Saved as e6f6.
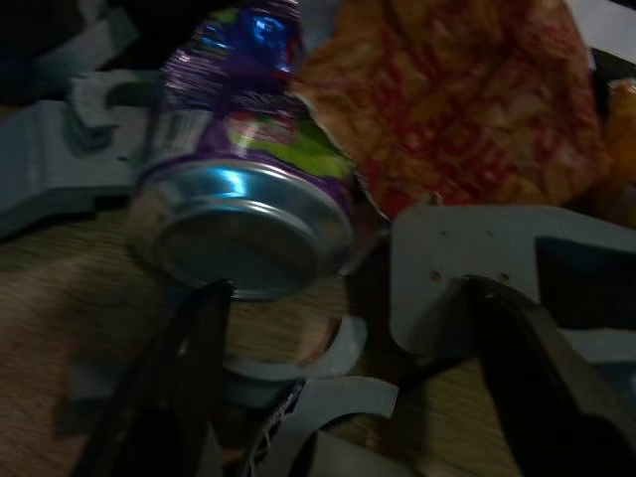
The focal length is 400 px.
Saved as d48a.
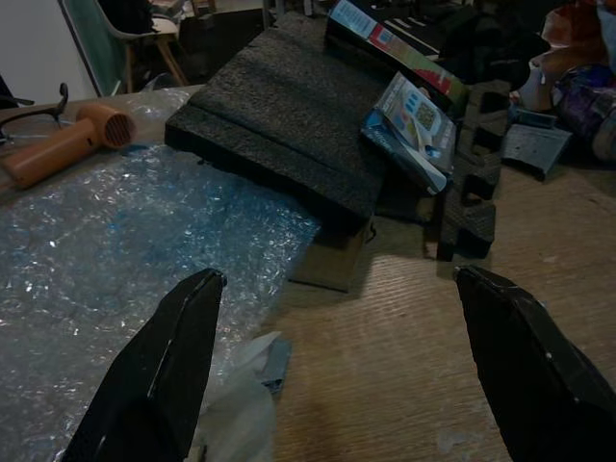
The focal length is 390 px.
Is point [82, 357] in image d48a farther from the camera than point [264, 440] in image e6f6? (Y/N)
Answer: Y
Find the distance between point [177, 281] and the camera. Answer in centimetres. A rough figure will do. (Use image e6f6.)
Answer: 11 cm
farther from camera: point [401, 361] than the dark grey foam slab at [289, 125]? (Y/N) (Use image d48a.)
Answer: N
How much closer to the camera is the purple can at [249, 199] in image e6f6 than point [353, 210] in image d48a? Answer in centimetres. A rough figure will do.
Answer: 15 cm
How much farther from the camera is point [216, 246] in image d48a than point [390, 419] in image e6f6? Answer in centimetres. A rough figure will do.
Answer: 11 cm
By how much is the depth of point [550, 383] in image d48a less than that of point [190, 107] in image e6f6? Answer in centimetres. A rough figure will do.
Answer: 3 cm
